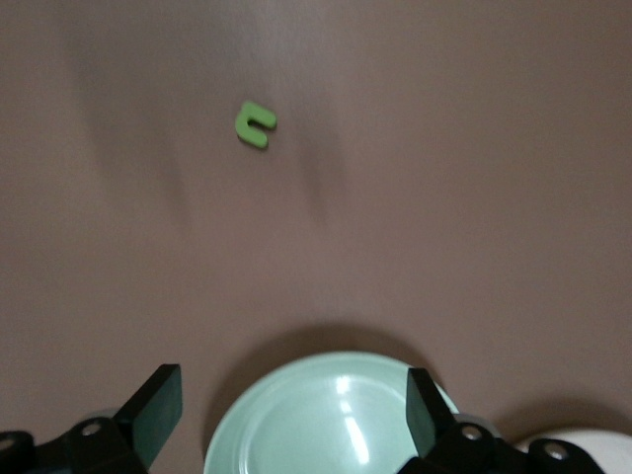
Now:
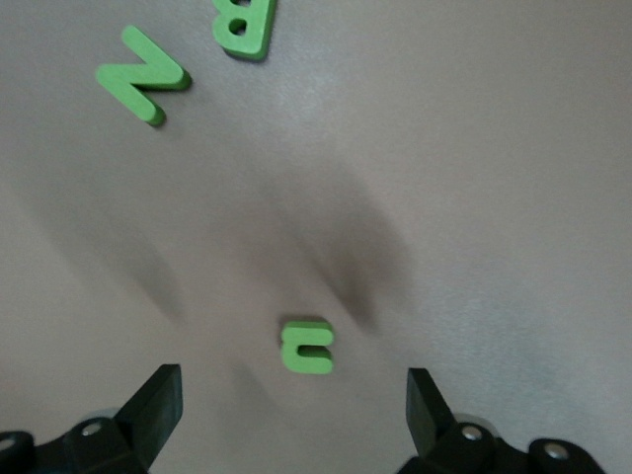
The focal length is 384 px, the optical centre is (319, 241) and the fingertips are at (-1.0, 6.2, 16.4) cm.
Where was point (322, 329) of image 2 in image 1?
[270, 112]
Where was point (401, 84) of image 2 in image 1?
out of view
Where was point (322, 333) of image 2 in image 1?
[269, 115]
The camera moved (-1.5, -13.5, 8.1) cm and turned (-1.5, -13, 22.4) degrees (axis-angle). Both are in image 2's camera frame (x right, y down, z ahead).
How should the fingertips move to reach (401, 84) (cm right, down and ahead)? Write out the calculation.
Same point in image 1: out of view, so can't triangulate
Depth ≈ 16.6 cm
Right of the camera = (x - centre x) · depth / focal length = (401 - 319) · 16.6 / 384 = 3.5 cm
Down from the camera = (y - centre y) · depth / focal length = (84 - 241) · 16.6 / 384 = -6.8 cm
Offset = (right, down, depth) - fingertips = (3.5, -6.8, 16.6) - (-1.0, 6.2, 16.4) = (4.5, -13.0, 0.2) cm
If I closed now, would that point be between the fingertips? no
